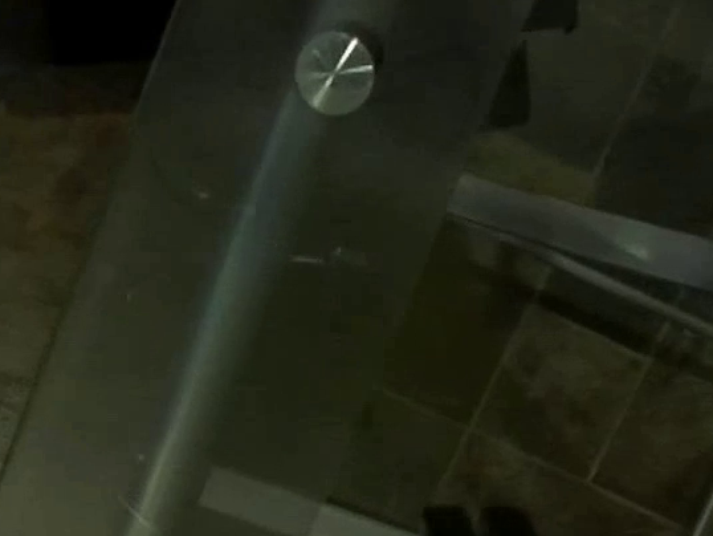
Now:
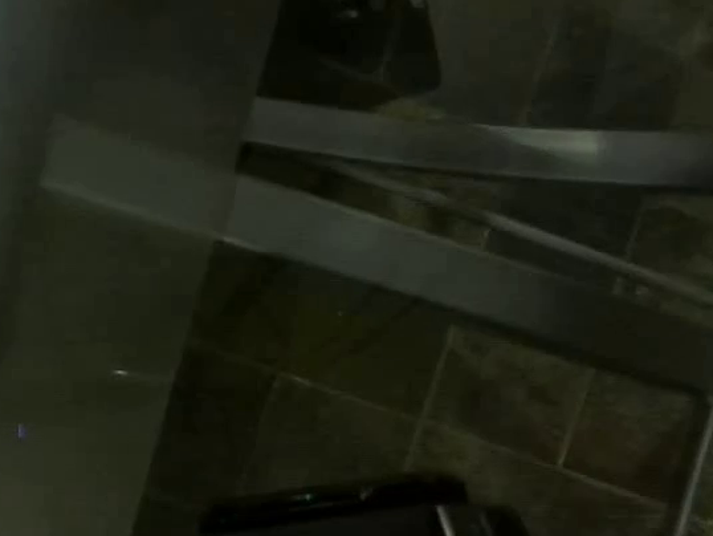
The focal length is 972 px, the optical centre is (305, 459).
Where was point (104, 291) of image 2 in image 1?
out of view
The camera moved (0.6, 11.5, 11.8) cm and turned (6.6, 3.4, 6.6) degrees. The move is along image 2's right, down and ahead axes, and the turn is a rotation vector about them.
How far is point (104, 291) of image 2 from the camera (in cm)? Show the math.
Match in image 1: out of view, so can't triangulate
Estimated depth: about 20.6 cm
